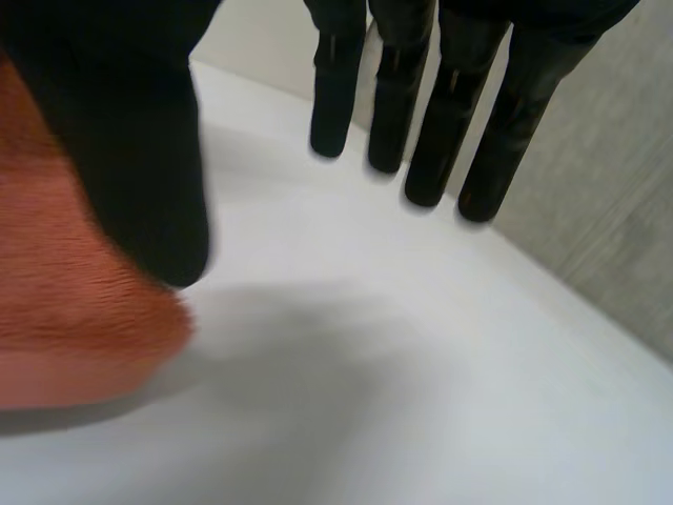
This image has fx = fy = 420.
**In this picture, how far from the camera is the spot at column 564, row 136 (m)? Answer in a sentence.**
The spot at column 564, row 136 is at a depth of 0.577 meters.

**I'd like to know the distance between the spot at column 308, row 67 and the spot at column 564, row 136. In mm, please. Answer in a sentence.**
Between the spot at column 308, row 67 and the spot at column 564, row 136, the distance is 467 millimeters.

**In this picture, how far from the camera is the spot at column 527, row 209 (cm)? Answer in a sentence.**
Measured from the camera, the spot at column 527, row 209 is 61.0 centimeters away.

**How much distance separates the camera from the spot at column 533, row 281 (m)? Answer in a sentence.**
The estimated depth of the spot at column 533, row 281 from the camera is 0.512 meters.

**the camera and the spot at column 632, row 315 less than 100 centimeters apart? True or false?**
True.

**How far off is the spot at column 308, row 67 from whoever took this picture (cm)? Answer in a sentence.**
The distance from the camera to the spot at column 308, row 67 is 79.0 centimeters.

